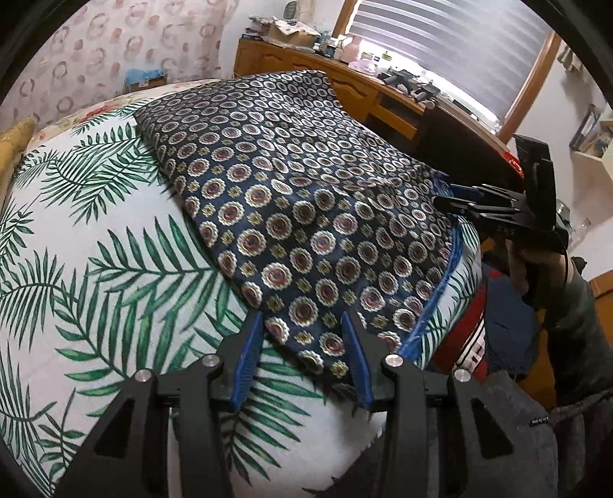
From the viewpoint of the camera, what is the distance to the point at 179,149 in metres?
0.166

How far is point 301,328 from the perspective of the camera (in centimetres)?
12.2

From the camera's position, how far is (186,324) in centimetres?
11.4

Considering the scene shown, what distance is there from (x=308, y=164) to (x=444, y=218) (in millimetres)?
164

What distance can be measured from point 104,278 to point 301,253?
13.1 cm

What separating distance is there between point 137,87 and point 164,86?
0.462 m

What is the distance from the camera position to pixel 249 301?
0.130 meters

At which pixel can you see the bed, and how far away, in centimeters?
(114, 238), 12.7 centimeters

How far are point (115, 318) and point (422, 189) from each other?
0.311m

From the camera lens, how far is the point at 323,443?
9.6 centimetres

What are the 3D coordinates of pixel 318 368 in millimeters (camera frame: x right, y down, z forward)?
(7, 60, 114)

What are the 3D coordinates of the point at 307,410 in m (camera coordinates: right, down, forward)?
(0.001, 0.083, 0.106)

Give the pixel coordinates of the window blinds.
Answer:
[452, 57]

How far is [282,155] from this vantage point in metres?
0.193

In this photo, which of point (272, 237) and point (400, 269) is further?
point (400, 269)

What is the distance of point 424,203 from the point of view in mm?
230

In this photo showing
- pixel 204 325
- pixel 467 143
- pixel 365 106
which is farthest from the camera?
pixel 365 106

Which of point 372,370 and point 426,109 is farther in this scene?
point 426,109

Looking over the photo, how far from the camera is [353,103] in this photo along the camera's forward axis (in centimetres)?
113.0
